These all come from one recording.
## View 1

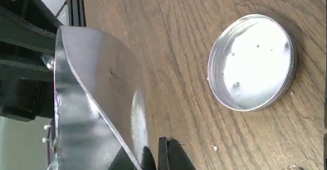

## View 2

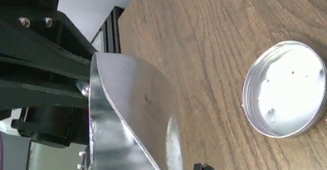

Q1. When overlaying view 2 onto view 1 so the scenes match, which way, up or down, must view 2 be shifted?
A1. up

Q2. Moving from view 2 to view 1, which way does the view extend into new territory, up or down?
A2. down

